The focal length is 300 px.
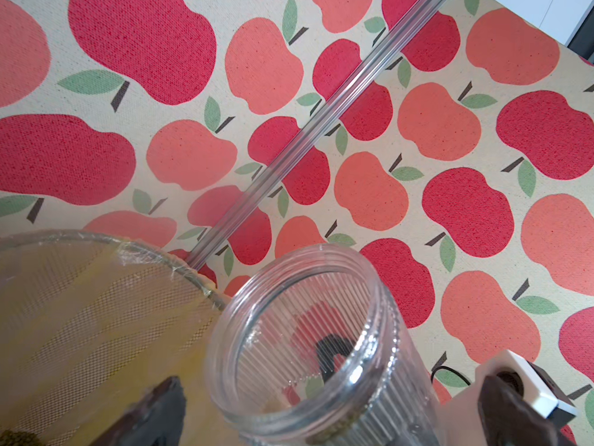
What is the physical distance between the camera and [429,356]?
0.58 meters

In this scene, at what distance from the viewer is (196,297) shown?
327mm

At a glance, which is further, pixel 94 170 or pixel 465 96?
pixel 465 96

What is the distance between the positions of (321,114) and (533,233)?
51.3 cm

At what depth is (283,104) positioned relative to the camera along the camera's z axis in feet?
2.12

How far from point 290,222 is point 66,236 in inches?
20.48

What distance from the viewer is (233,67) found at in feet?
1.70

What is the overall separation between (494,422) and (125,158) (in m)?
0.56

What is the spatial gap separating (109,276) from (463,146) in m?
0.63

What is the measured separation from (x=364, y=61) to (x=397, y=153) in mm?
224

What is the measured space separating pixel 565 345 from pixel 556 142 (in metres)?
0.36

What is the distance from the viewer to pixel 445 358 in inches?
22.28

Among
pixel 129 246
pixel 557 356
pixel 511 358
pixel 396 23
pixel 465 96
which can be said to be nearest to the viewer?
pixel 511 358

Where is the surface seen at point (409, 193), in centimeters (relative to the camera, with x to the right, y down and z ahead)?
(24.9, -6.0, 63.5)

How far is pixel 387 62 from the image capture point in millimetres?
693

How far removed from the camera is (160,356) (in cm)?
32.6

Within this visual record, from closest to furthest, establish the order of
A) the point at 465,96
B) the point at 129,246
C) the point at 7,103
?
1. the point at 129,246
2. the point at 7,103
3. the point at 465,96

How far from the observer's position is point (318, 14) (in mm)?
544

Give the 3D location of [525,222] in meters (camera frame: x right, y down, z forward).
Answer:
(0.443, -0.001, 0.532)

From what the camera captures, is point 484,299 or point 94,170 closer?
point 94,170

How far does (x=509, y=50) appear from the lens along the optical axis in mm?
583

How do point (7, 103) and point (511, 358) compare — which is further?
point (7, 103)

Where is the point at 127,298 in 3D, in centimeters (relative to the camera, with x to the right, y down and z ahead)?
(-16.1, 6.8, 31.3)
